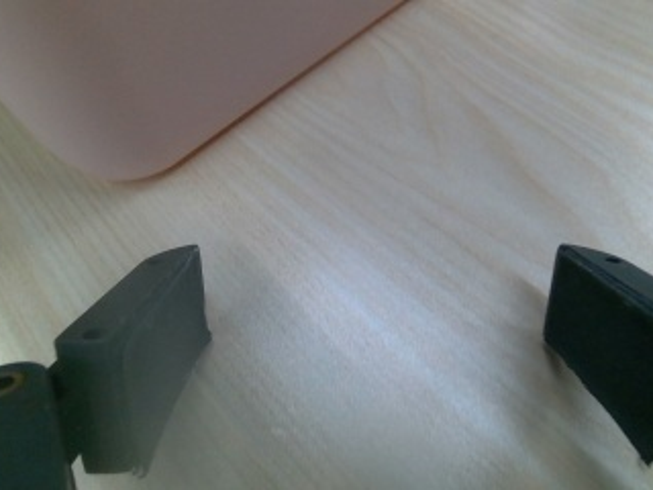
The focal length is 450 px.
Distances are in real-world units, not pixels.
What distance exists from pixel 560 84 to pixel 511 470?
0.11 m

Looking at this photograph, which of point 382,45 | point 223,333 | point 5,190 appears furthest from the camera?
point 382,45

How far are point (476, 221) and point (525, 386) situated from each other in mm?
43

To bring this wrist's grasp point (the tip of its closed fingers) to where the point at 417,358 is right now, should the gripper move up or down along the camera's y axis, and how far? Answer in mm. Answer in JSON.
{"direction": "down", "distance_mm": 19}

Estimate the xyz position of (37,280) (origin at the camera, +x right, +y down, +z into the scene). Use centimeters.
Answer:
(-7.3, 0.9, 11.3)

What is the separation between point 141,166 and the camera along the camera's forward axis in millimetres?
120

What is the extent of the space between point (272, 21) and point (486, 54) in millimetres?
74

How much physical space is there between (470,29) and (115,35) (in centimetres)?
11.6

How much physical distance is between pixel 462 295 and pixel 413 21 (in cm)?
10.2

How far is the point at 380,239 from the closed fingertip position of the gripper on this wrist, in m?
0.009

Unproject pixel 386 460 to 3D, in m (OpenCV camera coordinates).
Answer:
(0.013, 0.045, 0.092)

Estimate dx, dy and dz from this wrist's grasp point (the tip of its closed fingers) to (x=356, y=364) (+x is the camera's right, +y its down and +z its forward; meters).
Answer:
(-0.005, 0.021, -0.011)

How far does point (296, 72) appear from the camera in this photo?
138mm

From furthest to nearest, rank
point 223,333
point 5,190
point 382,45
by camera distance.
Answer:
point 382,45, point 5,190, point 223,333

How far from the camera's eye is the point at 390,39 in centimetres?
15.0

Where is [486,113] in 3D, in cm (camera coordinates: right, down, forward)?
(4.9, -4.0, 13.4)

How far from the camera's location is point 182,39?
101 millimetres

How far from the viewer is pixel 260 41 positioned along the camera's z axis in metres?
0.12

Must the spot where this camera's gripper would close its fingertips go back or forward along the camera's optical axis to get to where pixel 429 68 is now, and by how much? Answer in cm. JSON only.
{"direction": "forward", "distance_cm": 3.1}

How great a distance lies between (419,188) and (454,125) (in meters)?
0.03

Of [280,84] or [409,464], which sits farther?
[280,84]

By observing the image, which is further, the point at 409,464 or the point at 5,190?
the point at 5,190

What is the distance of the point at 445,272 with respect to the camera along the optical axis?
110 mm

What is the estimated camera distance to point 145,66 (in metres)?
0.10

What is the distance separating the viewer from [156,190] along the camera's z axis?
0.12 meters

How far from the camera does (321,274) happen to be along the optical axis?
0.11 metres

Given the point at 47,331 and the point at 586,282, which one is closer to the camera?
the point at 586,282
